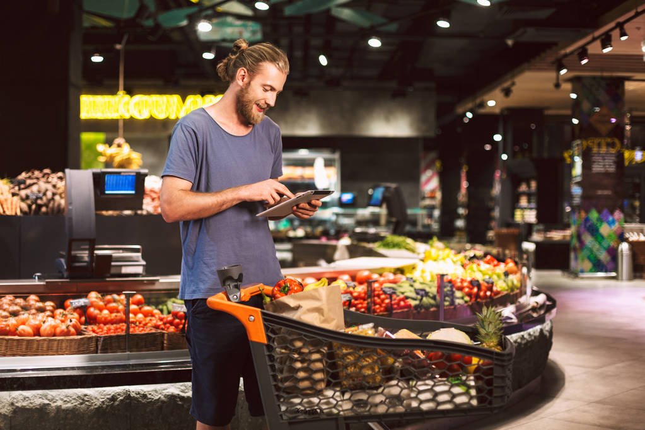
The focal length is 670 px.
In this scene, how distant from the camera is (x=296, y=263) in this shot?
10711mm

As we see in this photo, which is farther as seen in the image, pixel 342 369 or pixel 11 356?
pixel 11 356

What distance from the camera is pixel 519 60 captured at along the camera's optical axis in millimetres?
13078

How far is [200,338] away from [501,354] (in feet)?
2.90

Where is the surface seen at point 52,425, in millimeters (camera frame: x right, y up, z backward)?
(-1255, -981, -3109)

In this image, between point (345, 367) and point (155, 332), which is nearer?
point (345, 367)

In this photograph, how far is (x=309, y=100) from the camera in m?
14.4

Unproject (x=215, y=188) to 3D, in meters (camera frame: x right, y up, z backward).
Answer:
(-0.34, 0.08, -2.10)

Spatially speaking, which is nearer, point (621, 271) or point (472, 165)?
point (621, 271)

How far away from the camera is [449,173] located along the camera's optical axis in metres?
22.8

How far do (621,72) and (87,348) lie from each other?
468 inches

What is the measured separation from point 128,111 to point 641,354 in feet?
34.0

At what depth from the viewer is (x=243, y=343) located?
2.03 m

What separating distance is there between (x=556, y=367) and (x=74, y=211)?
398cm

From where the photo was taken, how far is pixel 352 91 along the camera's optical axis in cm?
1445

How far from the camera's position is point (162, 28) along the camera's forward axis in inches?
364

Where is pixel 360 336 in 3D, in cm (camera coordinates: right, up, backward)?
(9, -29, -162)

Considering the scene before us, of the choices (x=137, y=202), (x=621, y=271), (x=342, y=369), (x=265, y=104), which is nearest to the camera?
(x=342, y=369)

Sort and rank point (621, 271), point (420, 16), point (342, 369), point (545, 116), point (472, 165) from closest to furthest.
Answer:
point (342, 369) < point (420, 16) < point (621, 271) < point (545, 116) < point (472, 165)

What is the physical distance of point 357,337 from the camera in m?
1.62

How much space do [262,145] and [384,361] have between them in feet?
2.82

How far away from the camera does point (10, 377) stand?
10.0ft

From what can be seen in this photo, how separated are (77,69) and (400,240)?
4.05 m
